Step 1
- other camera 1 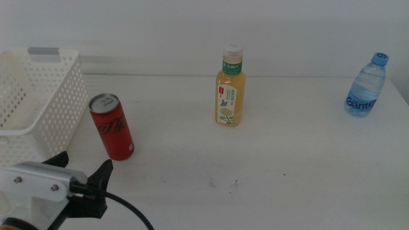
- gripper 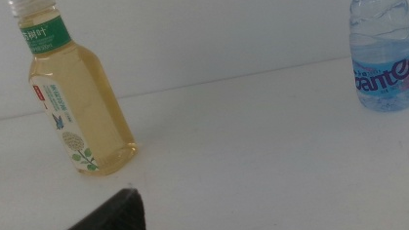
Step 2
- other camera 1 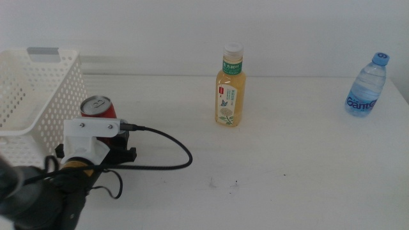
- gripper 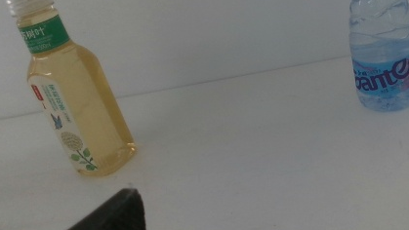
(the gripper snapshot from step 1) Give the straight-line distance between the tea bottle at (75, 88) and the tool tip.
376mm
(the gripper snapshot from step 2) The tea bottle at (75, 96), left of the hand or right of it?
Left
